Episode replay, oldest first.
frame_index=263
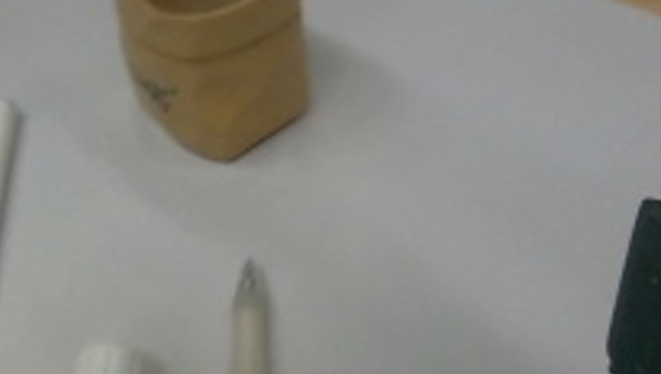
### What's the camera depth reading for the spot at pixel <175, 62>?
0.259 metres

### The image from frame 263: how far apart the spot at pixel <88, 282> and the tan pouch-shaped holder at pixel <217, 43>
0.103 metres

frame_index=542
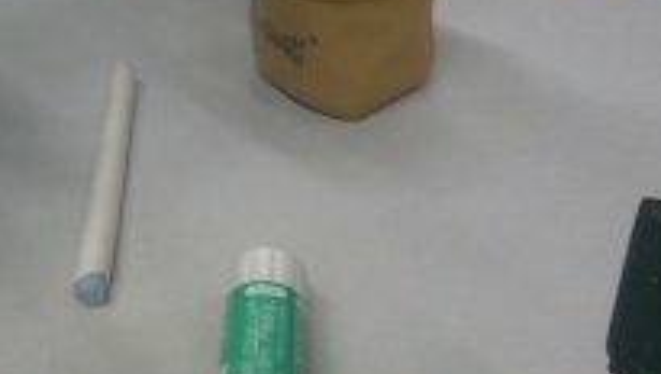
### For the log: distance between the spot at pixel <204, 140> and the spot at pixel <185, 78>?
0.053 metres

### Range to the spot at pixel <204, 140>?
0.304 metres

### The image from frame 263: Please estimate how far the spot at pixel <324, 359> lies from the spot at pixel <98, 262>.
0.096 metres

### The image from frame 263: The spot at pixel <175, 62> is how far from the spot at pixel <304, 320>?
0.106 metres

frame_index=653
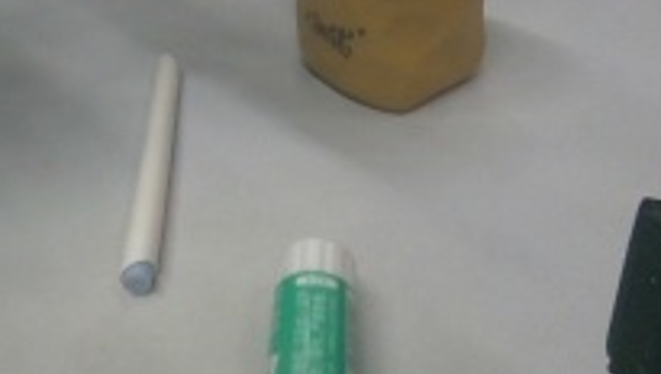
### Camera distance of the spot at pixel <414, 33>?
0.287 metres

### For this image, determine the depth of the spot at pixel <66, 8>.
0.409 metres

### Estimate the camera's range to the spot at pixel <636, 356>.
0.094 metres

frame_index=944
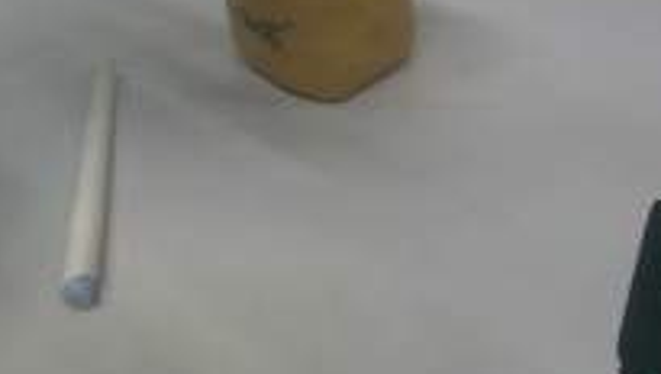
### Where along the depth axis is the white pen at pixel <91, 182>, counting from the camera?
0.265 metres

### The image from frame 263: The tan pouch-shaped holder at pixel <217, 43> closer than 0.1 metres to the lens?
No

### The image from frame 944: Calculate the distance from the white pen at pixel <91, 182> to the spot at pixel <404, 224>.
0.120 metres

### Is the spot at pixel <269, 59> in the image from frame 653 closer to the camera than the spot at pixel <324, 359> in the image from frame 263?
No

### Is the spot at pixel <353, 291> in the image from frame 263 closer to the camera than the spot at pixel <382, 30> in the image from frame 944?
Yes

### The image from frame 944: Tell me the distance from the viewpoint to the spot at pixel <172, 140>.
0.297 metres

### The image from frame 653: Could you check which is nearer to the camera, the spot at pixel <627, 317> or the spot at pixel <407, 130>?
The spot at pixel <627, 317>

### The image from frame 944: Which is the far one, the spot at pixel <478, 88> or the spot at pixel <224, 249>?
The spot at pixel <478, 88>

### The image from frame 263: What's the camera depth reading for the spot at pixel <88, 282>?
0.259 metres

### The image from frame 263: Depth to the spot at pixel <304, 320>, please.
0.248 metres

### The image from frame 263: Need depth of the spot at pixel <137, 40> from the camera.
0.265 metres

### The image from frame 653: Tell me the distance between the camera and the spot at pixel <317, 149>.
0.296 metres

